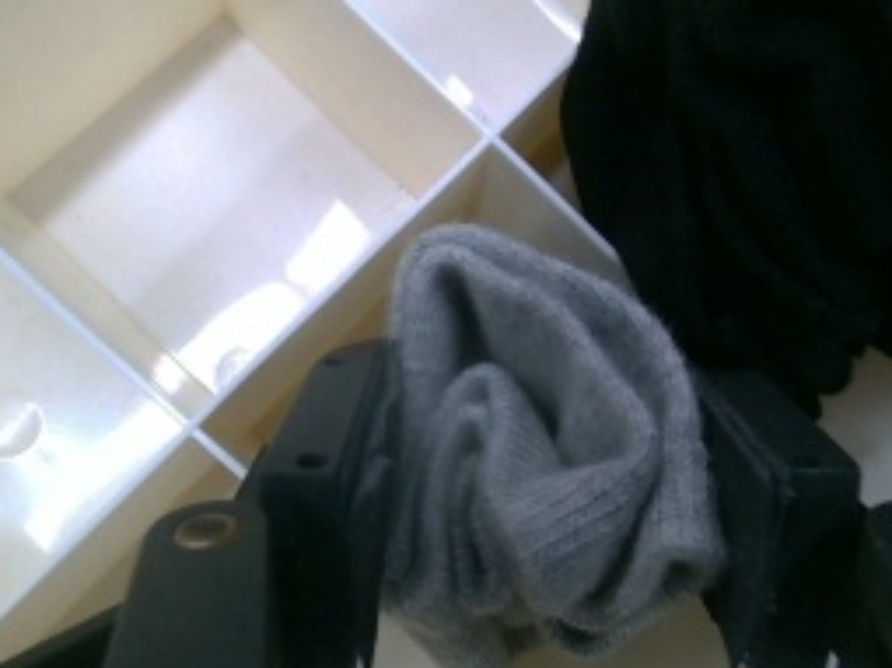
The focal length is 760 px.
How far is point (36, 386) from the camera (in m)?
0.139
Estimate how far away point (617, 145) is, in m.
0.103
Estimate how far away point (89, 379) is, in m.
0.141
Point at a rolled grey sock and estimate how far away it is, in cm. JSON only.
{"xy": [536, 442], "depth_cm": 8.0}
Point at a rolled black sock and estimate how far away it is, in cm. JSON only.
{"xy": [834, 145], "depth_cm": 7.8}
